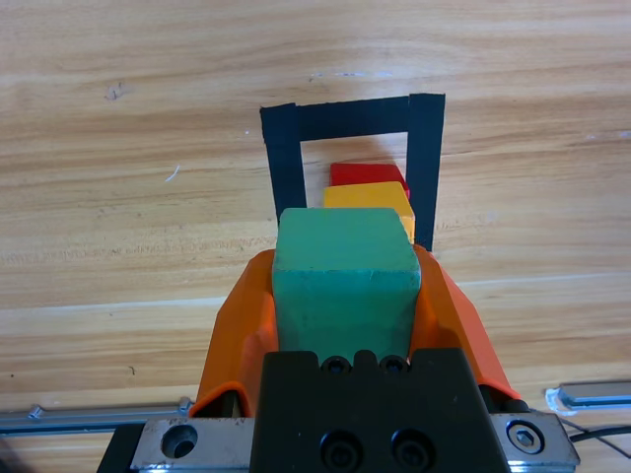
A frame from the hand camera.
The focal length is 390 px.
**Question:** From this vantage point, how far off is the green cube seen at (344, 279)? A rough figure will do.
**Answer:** 11cm

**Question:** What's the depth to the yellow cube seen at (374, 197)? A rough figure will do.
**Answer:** 18cm

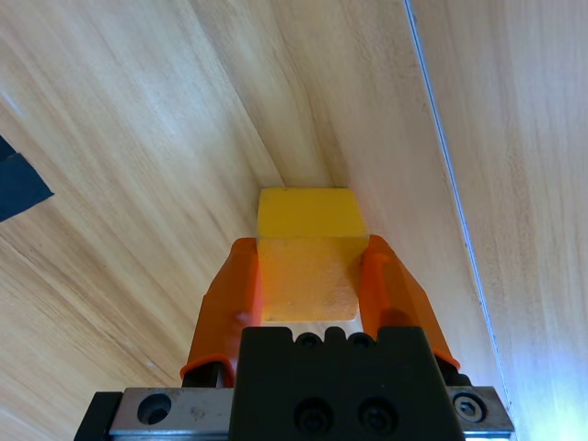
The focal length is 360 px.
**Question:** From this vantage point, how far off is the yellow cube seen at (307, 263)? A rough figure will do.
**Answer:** 13cm

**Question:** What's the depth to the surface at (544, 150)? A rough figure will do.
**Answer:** 15cm

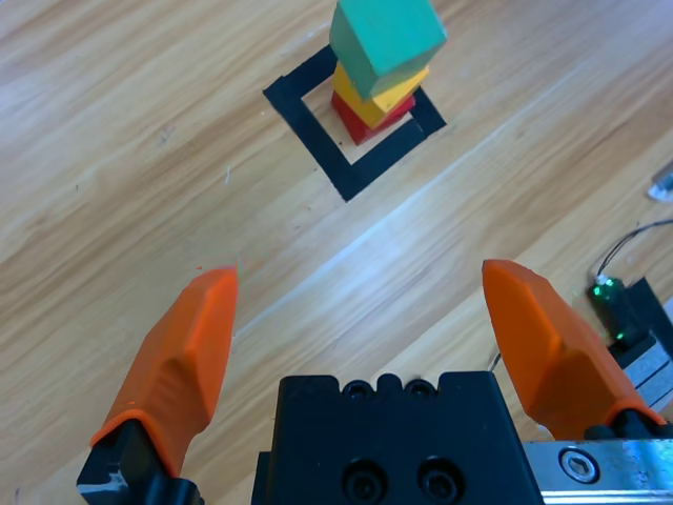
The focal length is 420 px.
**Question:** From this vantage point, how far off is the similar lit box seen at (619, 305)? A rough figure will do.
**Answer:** 33cm

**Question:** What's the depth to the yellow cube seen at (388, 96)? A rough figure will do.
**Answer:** 24cm

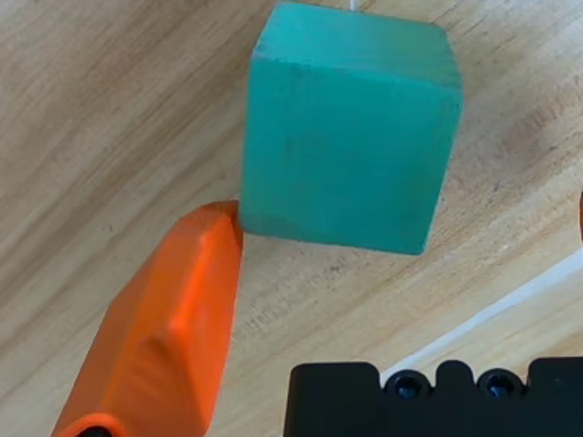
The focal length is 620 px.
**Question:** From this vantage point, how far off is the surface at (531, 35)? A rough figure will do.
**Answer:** 14cm

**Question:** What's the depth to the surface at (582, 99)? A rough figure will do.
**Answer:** 15cm

